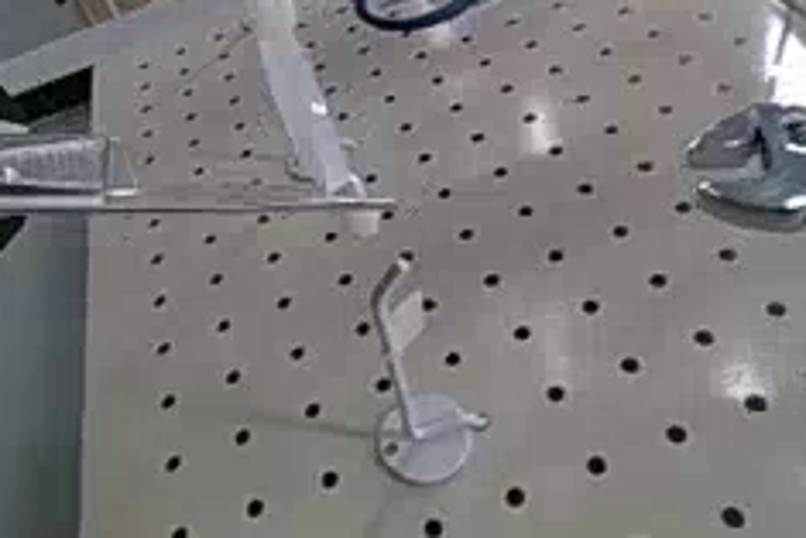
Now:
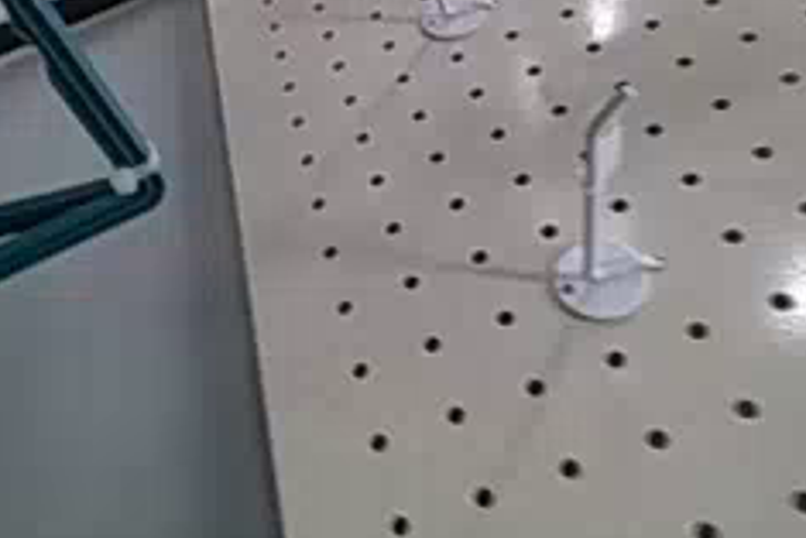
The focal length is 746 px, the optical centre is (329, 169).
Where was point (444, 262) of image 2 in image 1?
[278, 415]
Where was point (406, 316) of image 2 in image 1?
[233, 476]
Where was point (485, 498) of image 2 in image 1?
out of view
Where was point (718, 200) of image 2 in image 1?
[546, 355]
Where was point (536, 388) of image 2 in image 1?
out of view
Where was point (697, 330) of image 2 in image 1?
[515, 497]
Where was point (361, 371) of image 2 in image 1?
[180, 537]
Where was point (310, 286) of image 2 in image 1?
[142, 439]
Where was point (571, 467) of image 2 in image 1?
out of view
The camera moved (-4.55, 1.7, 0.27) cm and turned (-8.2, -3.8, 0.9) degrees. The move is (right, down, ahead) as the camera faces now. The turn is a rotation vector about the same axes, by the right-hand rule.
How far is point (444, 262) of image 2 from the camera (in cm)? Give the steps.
Same point in image 1: (278, 415)
Lens distortion: small
Without the rotation = (278, 415) rotated by (8.2, 3.8, -0.9) degrees = (331, 301)
Shift in x = 331 - 444 = -113 px
Pixels from centre = 331 - 329 = 2 px
Depth = (focal length · move right - pixels from centre · move ahead) / shift = (746 · (-4.55) - 2 · 0.27) / (-113) = (-3394.3 - 0.54) / (-113) = -3394.84 / (-113) = 30.0 cm
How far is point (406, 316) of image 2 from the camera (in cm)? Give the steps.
Same point in image 1: (233, 476)
Lens distortion: small
Without the rotation = (233, 476) rotated by (8.2, 3.8, -0.9) degrees = (290, 357)
Shift in x = 290 - 406 = -116 px
Pixels from centre = 290 - 329 = -39 px
Depth = (focal length · move right - pixels from centre · move ahead) / shift = (746 · (-4.55) - (-39) · 0.27) / (-116) = (-3394.3 - (-10.53)) / (-116) = -3383.77 / (-116) = 29.2 cm
